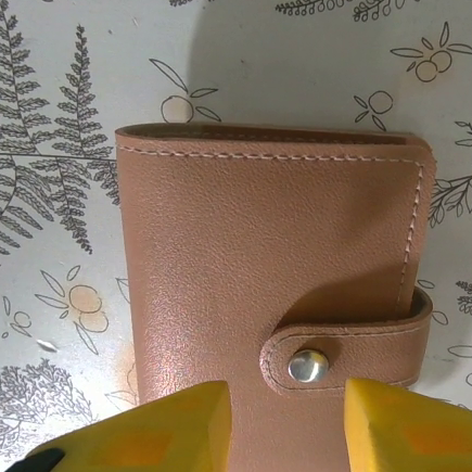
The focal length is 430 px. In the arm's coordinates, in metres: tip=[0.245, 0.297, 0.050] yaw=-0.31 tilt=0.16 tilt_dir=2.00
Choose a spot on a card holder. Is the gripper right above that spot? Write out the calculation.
Card holder: pixel (268, 272)
Where the gripper would land: (292, 375)
Offset right in the picture ≈ -0.005 m
Offset up in the picture ≈ 0.025 m
Picture right, in the arm's axes = (cos(yaw), sin(yaw)) = (cos(-0.31), sin(-0.31)) = (0.952, -0.305)
Picture up, in the arm's axes = (-sin(yaw), cos(yaw)) = (0.305, 0.952)
Move = offset right · picture right + offset up · picture up = -0.005 · (0.952, -0.305) + 0.025 · (0.305, 0.952) = (0.003, 0.025) m
Target = tip + move = (0.245, 0.297) + (0.003, 0.025) = (0.248, 0.322) m
Length of the move = √(0.003² + 0.025²) = 0.025 m
Lined up (within 0.02 m)? 0.025 ≥ 0.02, so no
